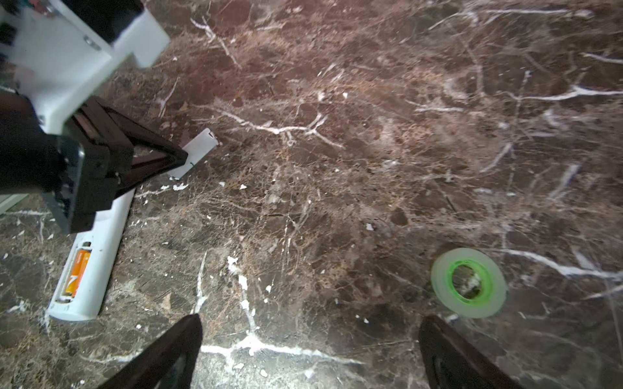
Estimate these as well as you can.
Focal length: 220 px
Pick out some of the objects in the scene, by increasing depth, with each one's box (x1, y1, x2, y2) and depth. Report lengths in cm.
1. green tape roll: [431, 248, 507, 318]; 17.1 cm
2. orange battery: [64, 249, 91, 297]; 24.6 cm

